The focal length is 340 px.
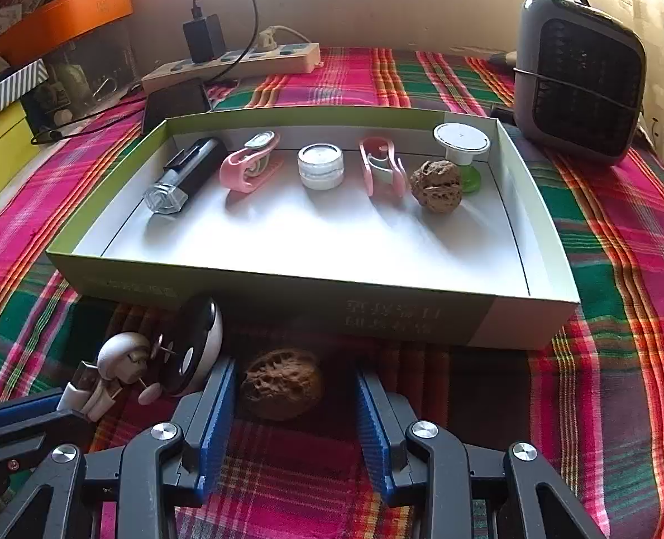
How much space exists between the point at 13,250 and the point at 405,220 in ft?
1.000

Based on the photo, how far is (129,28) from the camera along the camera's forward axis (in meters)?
0.438

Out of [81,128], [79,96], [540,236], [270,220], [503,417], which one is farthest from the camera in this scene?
[79,96]

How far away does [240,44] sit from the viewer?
485mm

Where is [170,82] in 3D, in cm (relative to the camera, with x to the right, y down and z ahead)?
(-21.6, -26.5, 39.0)

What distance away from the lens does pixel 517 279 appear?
0.497 feet

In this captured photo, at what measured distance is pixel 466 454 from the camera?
6.9 cm

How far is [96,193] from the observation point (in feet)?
0.538

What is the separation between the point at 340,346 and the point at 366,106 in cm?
15.3

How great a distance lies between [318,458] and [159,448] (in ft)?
0.198

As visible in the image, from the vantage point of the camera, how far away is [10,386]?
0.119 m

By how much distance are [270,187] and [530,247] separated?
0.153 metres

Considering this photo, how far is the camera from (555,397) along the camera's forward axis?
113 mm

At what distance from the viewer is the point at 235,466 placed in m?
0.105

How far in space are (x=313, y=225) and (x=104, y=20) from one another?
0.532 metres

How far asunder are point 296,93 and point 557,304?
30.2 centimetres

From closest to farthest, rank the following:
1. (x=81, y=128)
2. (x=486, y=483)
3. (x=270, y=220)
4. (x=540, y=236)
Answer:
(x=486, y=483), (x=540, y=236), (x=270, y=220), (x=81, y=128)

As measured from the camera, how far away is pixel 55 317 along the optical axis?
5.88 inches

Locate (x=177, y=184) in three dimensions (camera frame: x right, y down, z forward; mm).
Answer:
(-91, -52, 185)

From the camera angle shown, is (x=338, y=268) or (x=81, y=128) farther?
(x=81, y=128)

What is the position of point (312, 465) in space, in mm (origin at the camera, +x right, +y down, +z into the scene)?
(-5, 68, 105)

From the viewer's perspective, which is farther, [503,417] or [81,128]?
[81,128]

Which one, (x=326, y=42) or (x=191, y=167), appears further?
(x=326, y=42)
